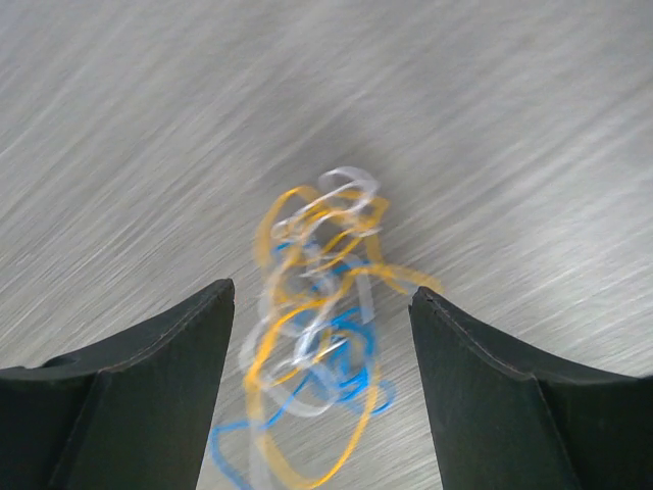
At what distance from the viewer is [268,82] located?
0.22 meters

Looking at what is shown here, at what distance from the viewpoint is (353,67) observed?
21.2 cm

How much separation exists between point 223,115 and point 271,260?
89 mm

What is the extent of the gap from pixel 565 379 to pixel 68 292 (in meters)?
0.31

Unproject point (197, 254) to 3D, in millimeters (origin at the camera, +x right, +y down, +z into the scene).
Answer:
(-82, 6, 249)

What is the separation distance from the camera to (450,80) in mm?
202

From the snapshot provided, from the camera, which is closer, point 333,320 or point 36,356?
point 333,320

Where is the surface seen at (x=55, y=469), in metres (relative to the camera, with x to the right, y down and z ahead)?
(-0.041, 0.033, 0.059)

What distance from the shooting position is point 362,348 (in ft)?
0.76

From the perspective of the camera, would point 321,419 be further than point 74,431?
Yes

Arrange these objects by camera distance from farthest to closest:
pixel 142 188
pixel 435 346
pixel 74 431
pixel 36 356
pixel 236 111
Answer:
pixel 36 356 > pixel 142 188 > pixel 236 111 > pixel 435 346 > pixel 74 431

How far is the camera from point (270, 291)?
0.790 ft

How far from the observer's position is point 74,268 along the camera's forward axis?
0.895 ft

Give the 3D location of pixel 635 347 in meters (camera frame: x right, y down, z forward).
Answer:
(0.155, 0.052, 0.199)

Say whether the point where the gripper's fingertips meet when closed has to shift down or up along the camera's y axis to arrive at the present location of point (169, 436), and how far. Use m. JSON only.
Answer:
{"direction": "down", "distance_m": 0.027}

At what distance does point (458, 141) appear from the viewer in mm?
205

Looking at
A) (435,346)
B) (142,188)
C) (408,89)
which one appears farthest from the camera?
(142,188)

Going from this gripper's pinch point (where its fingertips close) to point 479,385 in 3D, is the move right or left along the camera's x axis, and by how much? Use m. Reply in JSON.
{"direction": "right", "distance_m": 0.035}

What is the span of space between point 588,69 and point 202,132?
205 millimetres

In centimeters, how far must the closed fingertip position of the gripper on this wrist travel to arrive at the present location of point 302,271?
8.6

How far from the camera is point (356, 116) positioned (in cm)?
21.5

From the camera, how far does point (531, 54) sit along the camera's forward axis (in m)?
0.19

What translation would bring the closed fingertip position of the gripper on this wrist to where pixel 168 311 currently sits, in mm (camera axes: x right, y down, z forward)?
(-41, 1, -40)

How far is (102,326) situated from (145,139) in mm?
132

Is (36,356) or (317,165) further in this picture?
(36,356)

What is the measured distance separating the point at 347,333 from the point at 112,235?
166 mm

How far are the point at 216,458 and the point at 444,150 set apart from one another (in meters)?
0.24
